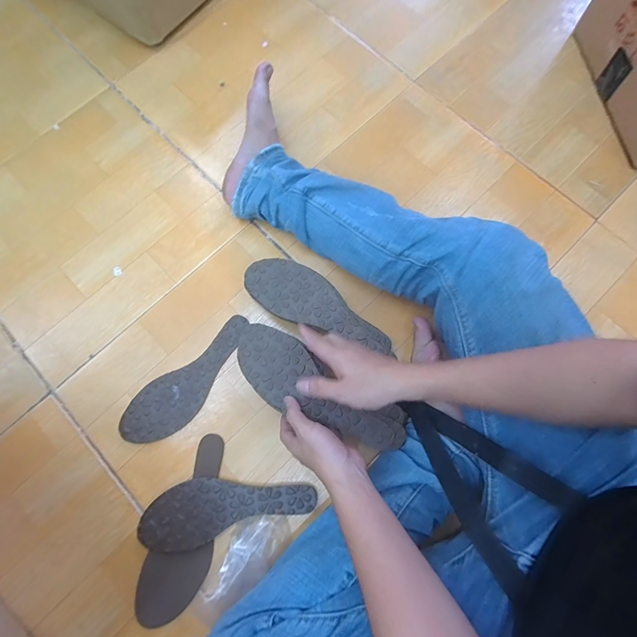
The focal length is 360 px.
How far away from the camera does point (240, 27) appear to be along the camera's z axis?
2.325 feet

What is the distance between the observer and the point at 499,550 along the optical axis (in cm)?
34.6

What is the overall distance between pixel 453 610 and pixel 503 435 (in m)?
0.178

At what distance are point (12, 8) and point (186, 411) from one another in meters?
0.919

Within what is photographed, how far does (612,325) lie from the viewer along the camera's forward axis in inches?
21.32

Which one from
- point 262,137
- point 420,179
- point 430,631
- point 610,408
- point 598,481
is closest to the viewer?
point 430,631

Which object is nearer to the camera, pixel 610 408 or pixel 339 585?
pixel 610 408

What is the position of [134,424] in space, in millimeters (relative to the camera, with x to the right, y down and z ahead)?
(-267, 155, 520)

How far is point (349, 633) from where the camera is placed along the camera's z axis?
0.347m

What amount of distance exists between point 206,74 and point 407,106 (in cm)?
38.5

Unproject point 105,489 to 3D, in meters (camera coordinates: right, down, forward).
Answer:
(-0.297, 0.238, 0.500)

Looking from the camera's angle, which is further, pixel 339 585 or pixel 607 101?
pixel 607 101

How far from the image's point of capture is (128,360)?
54.5cm

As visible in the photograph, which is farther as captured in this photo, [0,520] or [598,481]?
[0,520]

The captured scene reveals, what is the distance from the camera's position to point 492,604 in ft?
1.077

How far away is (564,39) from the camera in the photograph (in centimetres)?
67.7

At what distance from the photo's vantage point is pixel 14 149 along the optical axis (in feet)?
2.130

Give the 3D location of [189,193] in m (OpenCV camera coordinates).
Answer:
(-0.221, -0.215, 0.616)

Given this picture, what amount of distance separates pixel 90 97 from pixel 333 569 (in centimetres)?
86.8

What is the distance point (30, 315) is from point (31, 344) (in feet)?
0.155

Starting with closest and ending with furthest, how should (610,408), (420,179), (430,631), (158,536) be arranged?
(430,631) < (610,408) < (158,536) < (420,179)

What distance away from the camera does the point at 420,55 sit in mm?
674

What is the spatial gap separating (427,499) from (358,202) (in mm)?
401
